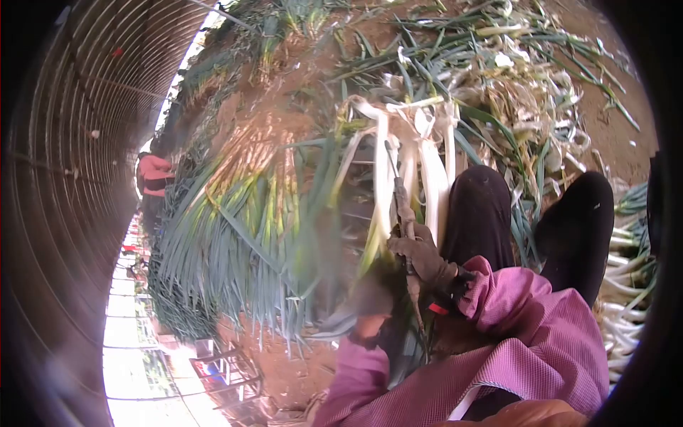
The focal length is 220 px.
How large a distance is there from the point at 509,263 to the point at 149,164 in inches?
127.30

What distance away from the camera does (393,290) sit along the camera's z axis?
1.312 ft

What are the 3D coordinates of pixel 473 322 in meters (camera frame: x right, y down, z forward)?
(0.234, 0.190, 0.269)

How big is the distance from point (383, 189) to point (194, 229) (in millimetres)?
763

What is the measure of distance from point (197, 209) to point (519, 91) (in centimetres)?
125.9

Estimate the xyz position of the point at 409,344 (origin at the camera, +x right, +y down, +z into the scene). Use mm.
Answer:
(148, 266, 344)

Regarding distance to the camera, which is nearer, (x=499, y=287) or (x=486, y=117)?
(x=499, y=287)

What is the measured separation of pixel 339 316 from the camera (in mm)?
533

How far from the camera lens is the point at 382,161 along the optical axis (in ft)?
1.538

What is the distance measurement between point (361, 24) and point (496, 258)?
5.375 feet

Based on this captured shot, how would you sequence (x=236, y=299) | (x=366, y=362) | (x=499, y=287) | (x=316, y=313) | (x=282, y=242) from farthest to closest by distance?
(x=236, y=299) → (x=282, y=242) → (x=316, y=313) → (x=366, y=362) → (x=499, y=287)

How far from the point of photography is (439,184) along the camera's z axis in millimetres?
421

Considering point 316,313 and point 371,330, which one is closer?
point 371,330

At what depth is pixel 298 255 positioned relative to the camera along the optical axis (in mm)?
680

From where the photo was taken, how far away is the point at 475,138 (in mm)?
520

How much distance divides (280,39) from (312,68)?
63.7 centimetres

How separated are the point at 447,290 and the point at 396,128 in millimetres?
407

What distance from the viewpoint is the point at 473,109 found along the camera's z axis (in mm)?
491

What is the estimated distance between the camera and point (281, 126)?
2.834ft

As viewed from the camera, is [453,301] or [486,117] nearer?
[453,301]

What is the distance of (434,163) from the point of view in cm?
44.1

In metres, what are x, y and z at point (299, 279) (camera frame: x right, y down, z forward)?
(-0.104, 0.227, 0.662)

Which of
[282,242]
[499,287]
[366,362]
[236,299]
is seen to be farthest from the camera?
[236,299]
